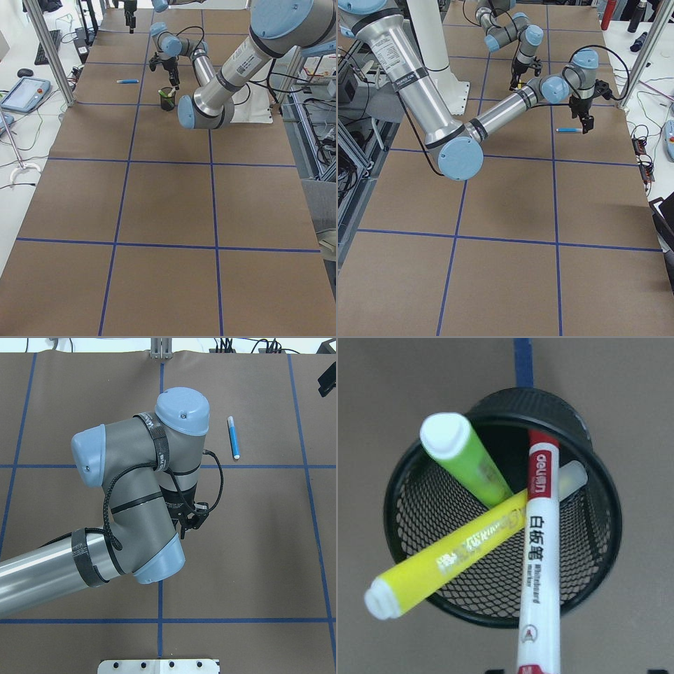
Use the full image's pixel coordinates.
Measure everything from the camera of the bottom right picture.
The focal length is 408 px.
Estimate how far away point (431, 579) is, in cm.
14.1
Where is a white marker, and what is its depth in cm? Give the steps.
Pixel: (538, 556)
Edge pixels: (523, 554), (559, 556)
Size in pixels = sqrt((559 - 523)^2 + (556 - 554)^2) = 36 px
Actual size: about 1.3 cm
Depth = focal length * actual size / size in pixels = 408 * 1.3 / 36 = 14.7 cm
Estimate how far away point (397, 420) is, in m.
0.237
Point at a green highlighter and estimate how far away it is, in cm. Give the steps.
Pixel: (473, 464)
Edge pixels: (446, 471), (484, 447)
Size in pixels = sqrt((484 - 446)^2 + (471 - 447)^2) = 45 px
Actual size: about 1.5 cm
Depth = focal length * actual size / size in pixels = 408 * 1.5 / 45 = 13.6 cm
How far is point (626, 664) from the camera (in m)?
0.290
